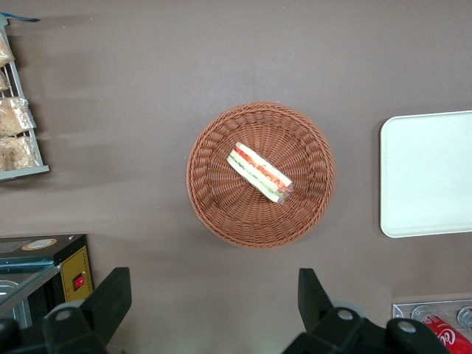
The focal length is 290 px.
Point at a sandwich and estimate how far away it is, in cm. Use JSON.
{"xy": [259, 173], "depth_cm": 52.0}
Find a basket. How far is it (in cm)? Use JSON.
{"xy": [214, 200], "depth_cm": 61.3}
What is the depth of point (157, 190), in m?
0.62
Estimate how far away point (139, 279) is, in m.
0.66
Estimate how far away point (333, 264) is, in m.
0.65
